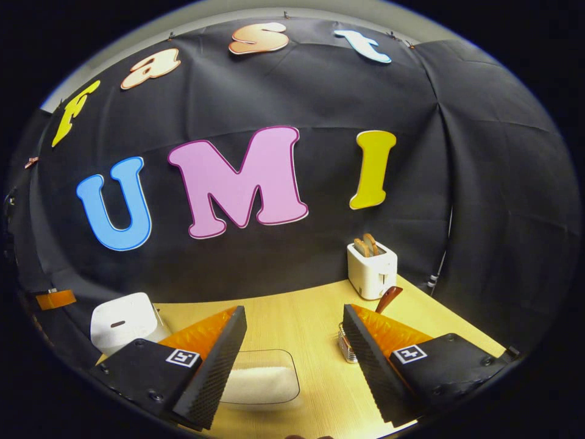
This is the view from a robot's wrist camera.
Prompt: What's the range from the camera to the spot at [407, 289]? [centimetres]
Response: 58.1 centimetres

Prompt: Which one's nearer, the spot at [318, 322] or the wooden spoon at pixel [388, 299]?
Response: The wooden spoon at pixel [388, 299]

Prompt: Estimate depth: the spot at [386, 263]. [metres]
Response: 0.552 metres

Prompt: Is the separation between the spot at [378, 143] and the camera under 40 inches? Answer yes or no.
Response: Yes

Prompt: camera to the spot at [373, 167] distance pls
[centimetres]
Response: 60.9 centimetres

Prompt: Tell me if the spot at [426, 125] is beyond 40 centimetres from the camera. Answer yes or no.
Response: Yes

